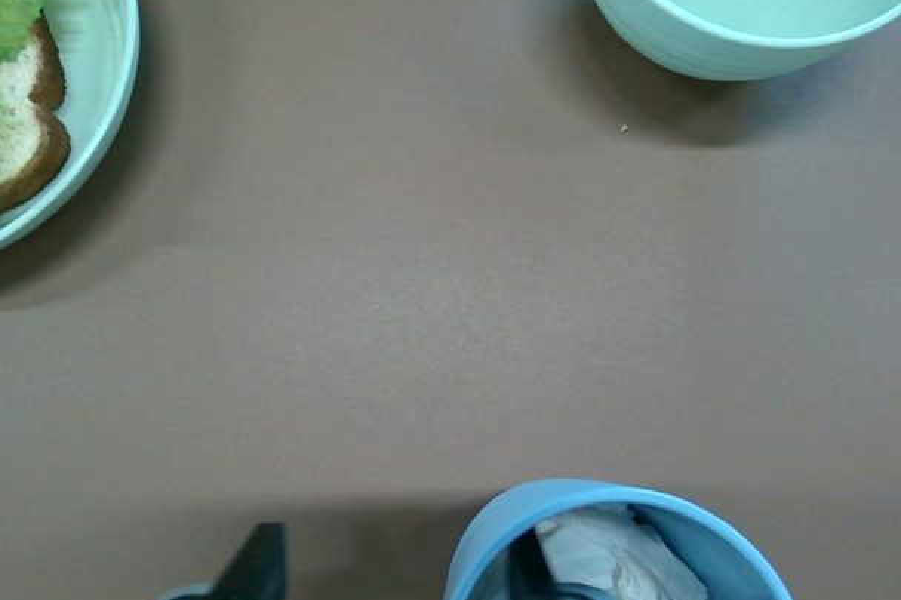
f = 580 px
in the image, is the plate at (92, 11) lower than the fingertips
No.
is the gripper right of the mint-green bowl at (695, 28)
No.
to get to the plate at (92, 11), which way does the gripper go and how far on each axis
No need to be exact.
Left 14 centimetres, up 19 centimetres, forward 10 centimetres.
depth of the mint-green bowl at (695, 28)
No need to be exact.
19 centimetres.
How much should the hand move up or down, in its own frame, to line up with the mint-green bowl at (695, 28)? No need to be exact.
Up 16 centimetres.
